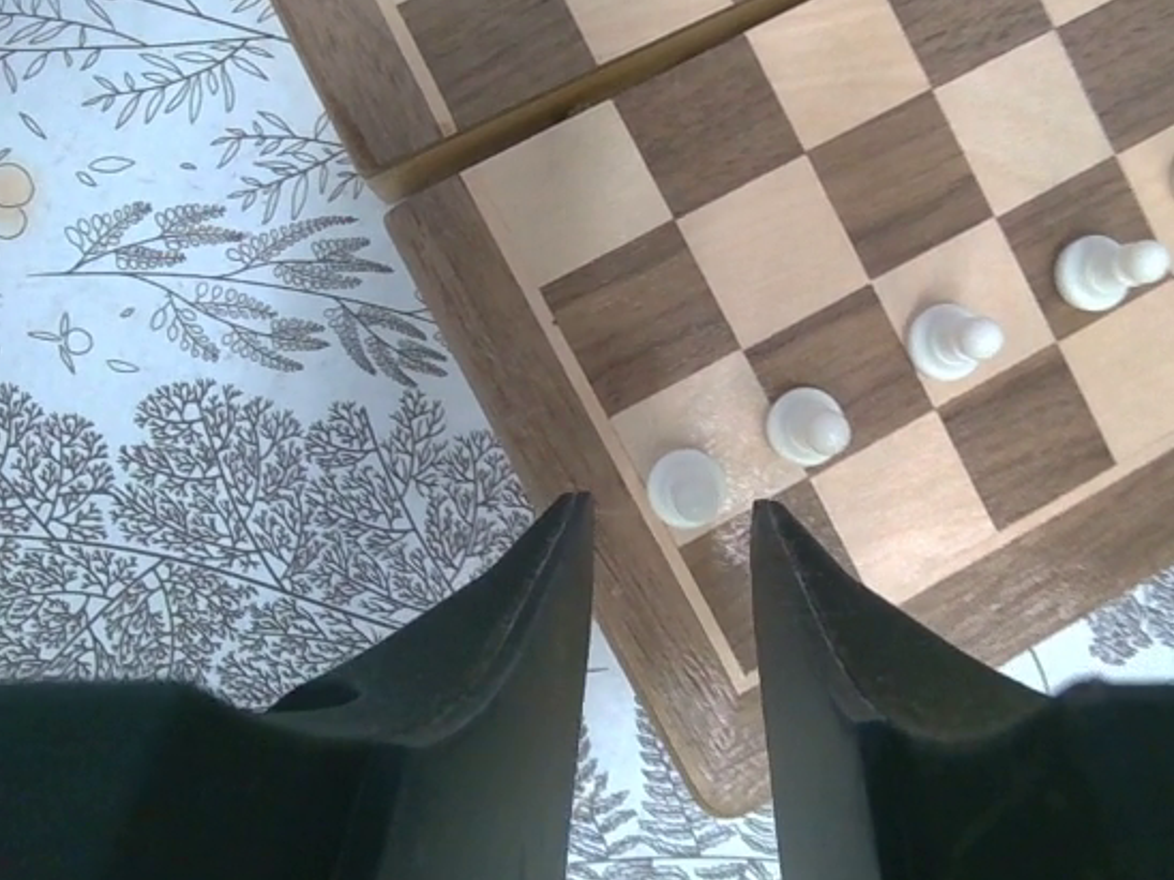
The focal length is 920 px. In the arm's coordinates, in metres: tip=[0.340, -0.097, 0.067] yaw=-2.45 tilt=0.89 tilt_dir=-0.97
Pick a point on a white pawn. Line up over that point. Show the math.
White pawn: pixel (1104, 266)
Where the gripper would land: (660, 499)
Offset right in the image ≈ 0.090 m
Offset up in the image ≈ 0.048 m
Image right, in the arm's axes = (cos(yaw), sin(yaw)) = (cos(-2.45), sin(-2.45)) = (-0.770, -0.638)
Image up, in the arm's axes = (-sin(yaw), cos(yaw)) = (0.638, -0.770)
Move = offset right * image right + offset up * image up = 0.090 * (-0.770, -0.638) + 0.048 * (0.638, -0.770) = (-0.039, -0.094) m
Target = tip + move = (0.340, -0.097) + (-0.039, -0.094) = (0.301, -0.191) m
Length of the move = sqrt((-0.039)^2 + (-0.094)^2) = 0.102 m
Lined up before the move (within 0.02 m)? 0.102 >= 0.02, so no
